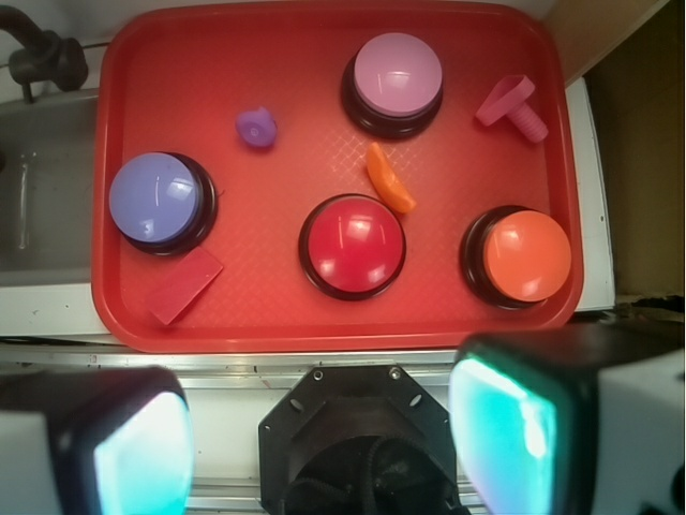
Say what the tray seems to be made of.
Plastic
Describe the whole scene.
A red tray holds four round push buttons with dark bases, coloured pink, blue, red and orange, along with a few small colourful pieces. A grey sink with a dark tap is at the left, and brown cardboard-like material is at the right. Two gripper fingers with glowing blue-green pads reach in from the bottom.
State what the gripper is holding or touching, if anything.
Nothing
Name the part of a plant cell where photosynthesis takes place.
The chloroplast
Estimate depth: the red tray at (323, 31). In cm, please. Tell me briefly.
31.2 cm from the camera.
